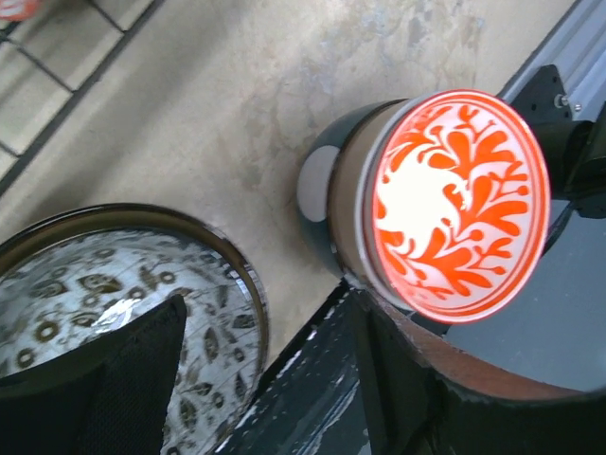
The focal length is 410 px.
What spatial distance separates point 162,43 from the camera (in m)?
0.213

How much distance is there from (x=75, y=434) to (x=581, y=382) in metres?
0.609

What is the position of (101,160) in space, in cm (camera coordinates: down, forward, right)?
(-3.4, 20.6, -10.3)

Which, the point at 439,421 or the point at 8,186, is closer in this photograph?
the point at 439,421

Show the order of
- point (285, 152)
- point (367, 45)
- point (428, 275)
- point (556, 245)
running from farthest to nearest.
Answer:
point (556, 245)
point (367, 45)
point (285, 152)
point (428, 275)

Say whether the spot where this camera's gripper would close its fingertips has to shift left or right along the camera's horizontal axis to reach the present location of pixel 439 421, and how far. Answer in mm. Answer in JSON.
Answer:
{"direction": "right", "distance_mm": 35}

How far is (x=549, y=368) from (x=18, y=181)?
1.745 ft

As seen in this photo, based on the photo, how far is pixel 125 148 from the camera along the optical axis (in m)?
0.211

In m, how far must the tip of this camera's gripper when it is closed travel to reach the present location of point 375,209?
0.065

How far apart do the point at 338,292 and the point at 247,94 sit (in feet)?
0.495

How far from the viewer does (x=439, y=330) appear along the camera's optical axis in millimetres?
351

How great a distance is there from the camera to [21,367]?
0.173 m

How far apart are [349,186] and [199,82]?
0.106 metres

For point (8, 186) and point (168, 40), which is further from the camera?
point (168, 40)

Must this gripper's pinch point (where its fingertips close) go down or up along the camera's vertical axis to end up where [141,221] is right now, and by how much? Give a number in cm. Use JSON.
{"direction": "up", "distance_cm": 2.9}

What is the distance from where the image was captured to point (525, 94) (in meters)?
0.367

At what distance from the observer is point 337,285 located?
0.979 feet

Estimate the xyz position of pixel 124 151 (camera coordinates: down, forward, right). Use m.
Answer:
(-0.040, 0.211, -0.094)

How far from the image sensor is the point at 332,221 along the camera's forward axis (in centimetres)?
20.7

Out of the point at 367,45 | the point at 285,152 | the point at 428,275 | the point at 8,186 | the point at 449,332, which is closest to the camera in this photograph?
the point at 8,186

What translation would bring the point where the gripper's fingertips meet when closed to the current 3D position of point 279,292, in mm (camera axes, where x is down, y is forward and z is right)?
(17, 126, -6)

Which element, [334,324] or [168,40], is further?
[334,324]

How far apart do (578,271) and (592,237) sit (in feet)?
0.147

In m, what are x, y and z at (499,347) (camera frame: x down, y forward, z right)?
(0.120, 0.407, 0.197)

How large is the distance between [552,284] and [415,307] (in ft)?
1.102

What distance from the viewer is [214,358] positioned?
20.8 centimetres

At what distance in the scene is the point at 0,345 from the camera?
15.6 cm
